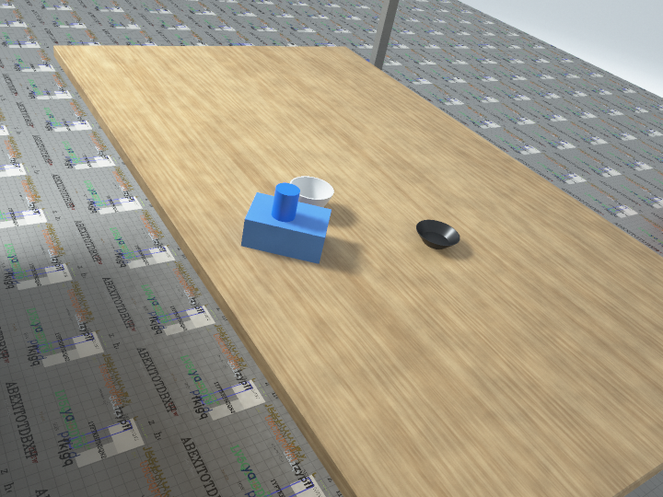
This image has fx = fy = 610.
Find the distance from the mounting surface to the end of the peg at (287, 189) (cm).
5
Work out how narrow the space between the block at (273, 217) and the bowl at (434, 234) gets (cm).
17
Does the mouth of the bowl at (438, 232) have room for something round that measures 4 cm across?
yes
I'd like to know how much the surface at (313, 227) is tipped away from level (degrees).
0
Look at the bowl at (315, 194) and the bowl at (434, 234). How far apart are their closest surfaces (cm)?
16
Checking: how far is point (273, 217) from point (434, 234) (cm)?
33
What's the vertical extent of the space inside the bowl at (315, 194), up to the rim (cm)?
4
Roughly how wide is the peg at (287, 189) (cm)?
4
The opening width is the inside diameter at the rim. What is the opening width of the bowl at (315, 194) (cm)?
8
